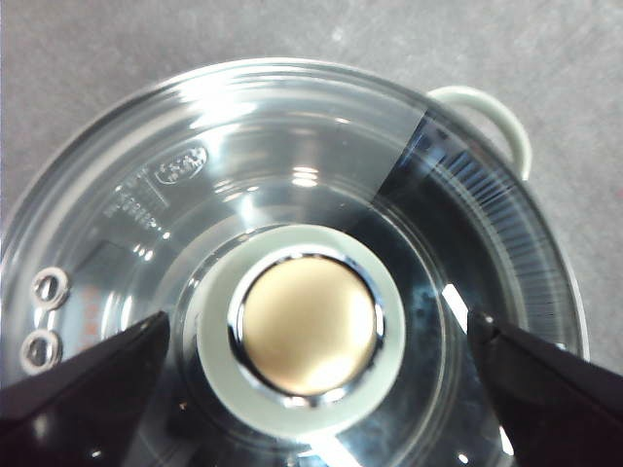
Along the gripper's pointing direction, the lid at (263, 201) lies ahead of the fingertips by 12.6 centimetres.
You point straight at the lid at (263, 201) after moving 3.1 centimetres to the left and 0.1 centimetres up.
